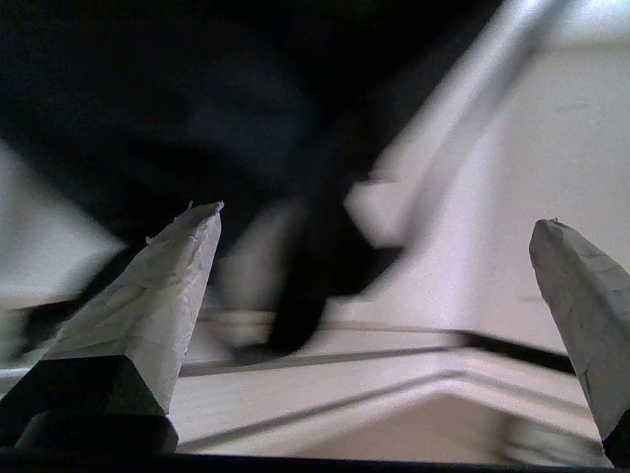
Report the depth value at the point at (521, 225). [centimeters] Tell me briefly.
Answer:
Maybe 66.9 centimeters.
What's the distance from my viewpoint to the point at (384, 391)? [centimeters] Tell me briefly.
Answer:
About 40.9 centimeters.
Which of the point at (289, 446) or the point at (585, 47) is the shorter distance from the camera? Tell me briefly.
Answer:
The point at (289, 446).
What depth does the camera see the point at (504, 298) at? [centimeters] Tell me briefly.
Answer:
Roughly 65.8 centimeters.
Camera distance of the point at (481, 386)? [centimeters] Tell me briefly.
Answer:
63.0 centimeters or so.
